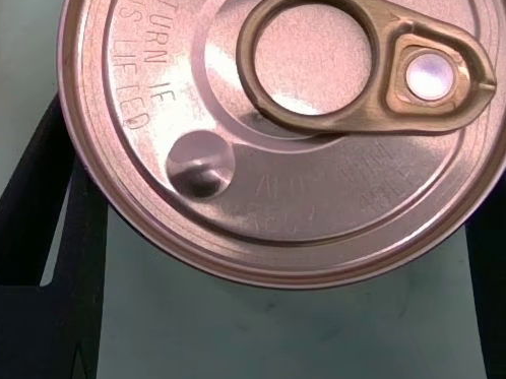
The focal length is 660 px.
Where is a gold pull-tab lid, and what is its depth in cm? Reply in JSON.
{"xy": [429, 90], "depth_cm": 9.2}
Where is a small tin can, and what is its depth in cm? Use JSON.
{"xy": [293, 43], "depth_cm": 9.4}
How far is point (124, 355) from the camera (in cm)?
12.4
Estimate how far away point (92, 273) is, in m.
0.097
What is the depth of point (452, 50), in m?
0.093
